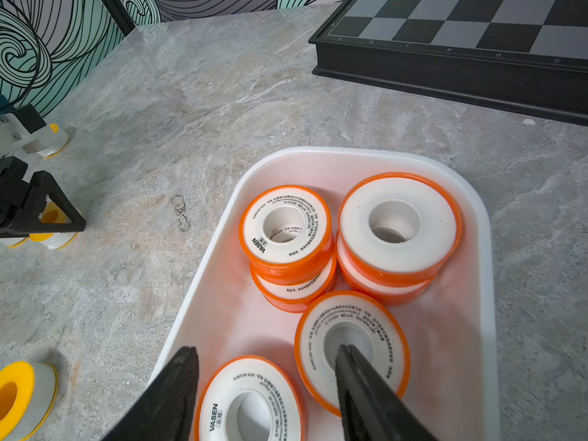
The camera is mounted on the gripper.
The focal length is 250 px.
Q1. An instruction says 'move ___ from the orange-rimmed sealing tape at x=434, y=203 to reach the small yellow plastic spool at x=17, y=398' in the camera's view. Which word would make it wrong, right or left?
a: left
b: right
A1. b

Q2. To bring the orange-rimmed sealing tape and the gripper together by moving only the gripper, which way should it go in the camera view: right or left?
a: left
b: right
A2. b

